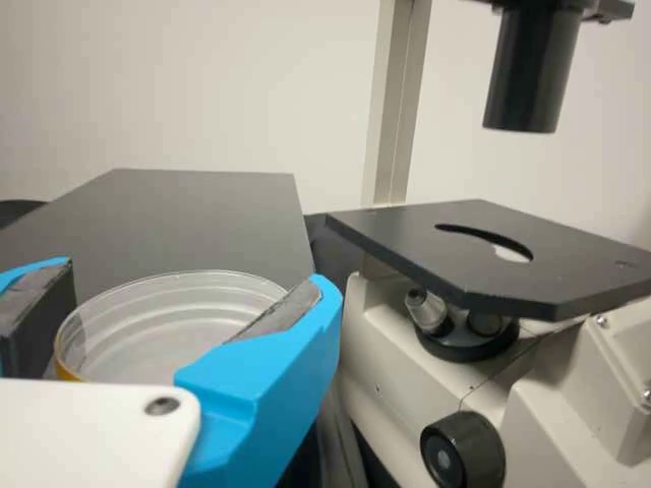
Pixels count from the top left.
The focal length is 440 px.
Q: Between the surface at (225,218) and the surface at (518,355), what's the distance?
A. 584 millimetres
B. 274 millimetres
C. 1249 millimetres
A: B
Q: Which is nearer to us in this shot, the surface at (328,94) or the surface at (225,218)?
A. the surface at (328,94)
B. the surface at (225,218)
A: B
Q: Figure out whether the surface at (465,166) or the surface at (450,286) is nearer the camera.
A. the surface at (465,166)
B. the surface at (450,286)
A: B
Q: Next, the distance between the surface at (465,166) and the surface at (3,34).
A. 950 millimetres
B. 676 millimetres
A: A
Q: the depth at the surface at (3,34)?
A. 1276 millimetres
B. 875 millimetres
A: B
